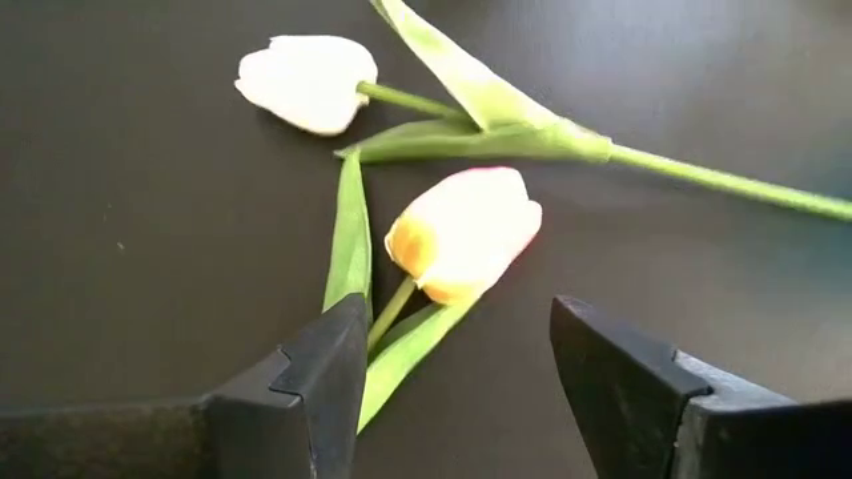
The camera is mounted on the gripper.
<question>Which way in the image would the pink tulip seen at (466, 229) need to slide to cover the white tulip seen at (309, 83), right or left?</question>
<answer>left</answer>
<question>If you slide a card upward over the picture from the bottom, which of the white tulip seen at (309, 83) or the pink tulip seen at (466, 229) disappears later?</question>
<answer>the white tulip</answer>
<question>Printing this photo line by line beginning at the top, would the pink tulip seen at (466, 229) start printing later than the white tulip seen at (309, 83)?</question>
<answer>yes</answer>
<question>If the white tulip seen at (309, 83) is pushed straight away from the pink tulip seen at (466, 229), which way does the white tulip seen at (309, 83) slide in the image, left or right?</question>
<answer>left</answer>
